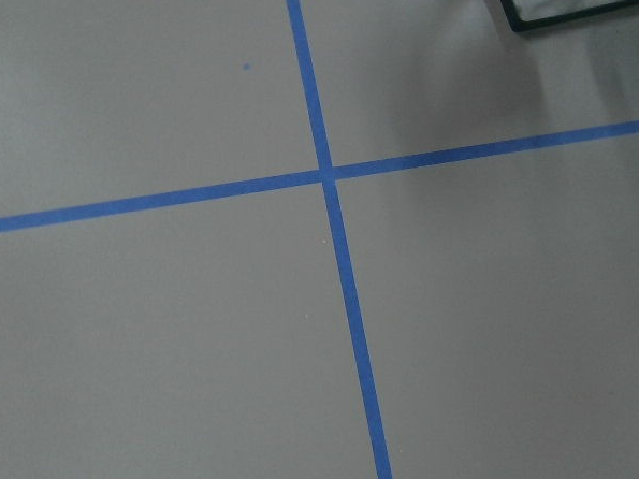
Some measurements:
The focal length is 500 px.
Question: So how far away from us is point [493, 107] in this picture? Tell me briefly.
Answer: The camera is separated from point [493, 107] by 390 mm.

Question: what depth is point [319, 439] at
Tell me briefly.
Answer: The distance between the lens and point [319, 439] is 343 mm.

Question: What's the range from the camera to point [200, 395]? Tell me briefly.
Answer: The depth of point [200, 395] is 339 mm.

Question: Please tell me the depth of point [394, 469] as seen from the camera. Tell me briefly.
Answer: Seen from the camera, point [394, 469] lies at a depth of 345 mm.

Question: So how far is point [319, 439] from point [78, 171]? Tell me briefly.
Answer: As the crow flies, point [319, 439] to point [78, 171] is 253 mm.

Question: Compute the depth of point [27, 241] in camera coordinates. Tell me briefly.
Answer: In camera coordinates, point [27, 241] has a depth of 343 mm.

